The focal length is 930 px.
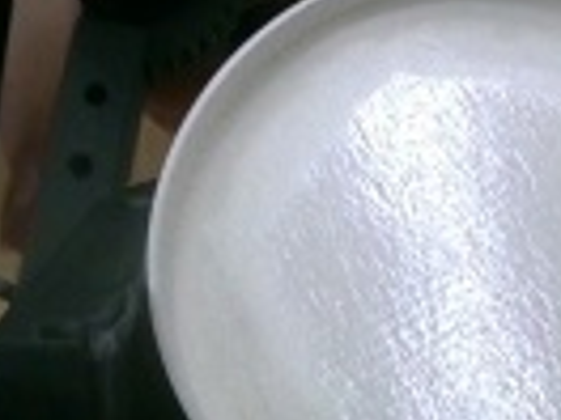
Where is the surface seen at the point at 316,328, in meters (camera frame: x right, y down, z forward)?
(0.003, 0.010, 0.076)

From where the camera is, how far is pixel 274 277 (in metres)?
0.078

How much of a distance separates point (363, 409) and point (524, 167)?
2.5 cm

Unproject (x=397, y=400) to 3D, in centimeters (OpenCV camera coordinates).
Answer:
(0.9, 1.5, 7.3)

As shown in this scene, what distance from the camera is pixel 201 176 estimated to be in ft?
0.273

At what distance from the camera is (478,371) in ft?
0.240

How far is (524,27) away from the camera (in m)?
0.085

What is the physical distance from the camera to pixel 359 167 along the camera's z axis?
0.081 m

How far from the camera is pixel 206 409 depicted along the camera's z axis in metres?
0.074

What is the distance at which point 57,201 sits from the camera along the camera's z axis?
0.124 m

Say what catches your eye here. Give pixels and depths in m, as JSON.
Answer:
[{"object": "cup", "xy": [495, 273], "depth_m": 0.076}]

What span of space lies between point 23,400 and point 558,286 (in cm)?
4.3

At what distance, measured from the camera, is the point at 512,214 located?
0.078 metres

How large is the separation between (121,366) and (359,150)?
27 mm
